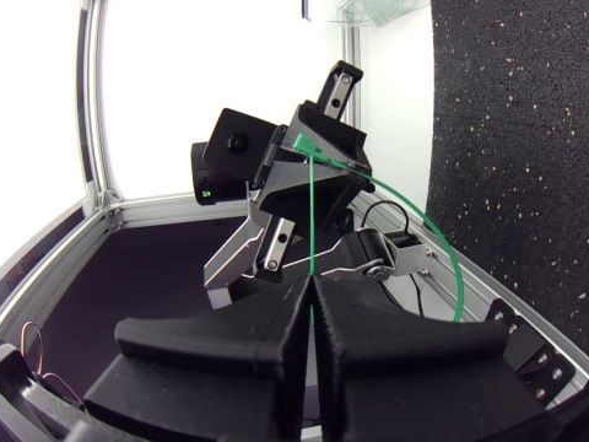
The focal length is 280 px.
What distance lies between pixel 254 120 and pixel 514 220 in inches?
12.67

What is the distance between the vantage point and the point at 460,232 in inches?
15.09

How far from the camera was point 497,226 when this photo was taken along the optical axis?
30.2cm

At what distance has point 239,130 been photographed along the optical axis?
0.630ft

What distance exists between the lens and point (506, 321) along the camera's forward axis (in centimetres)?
25.8

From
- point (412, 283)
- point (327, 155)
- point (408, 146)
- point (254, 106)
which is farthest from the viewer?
point (254, 106)

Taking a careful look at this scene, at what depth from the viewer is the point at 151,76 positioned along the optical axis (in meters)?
0.63

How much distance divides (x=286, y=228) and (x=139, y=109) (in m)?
0.72

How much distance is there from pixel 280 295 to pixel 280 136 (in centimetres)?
13.4

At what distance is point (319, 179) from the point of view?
0.387 ft

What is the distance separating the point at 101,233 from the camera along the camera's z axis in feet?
2.13

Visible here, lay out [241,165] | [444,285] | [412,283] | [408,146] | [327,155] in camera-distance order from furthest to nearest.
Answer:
[412,283]
[408,146]
[444,285]
[241,165]
[327,155]

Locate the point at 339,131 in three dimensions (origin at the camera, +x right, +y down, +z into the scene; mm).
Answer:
(28, -56, 168)

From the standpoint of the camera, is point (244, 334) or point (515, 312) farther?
point (515, 312)

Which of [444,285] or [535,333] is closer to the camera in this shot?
[535,333]

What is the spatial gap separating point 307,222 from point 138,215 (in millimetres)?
738

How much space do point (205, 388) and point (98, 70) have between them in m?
0.91

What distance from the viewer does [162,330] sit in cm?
4.3

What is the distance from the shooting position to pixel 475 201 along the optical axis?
13.46 inches

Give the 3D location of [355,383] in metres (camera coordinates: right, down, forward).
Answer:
(0.009, 0.026, 0.039)

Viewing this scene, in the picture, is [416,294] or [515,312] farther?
[416,294]

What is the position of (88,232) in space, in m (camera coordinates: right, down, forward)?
(-0.532, 0.037, 0.578)

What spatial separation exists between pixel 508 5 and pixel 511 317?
0.39 meters
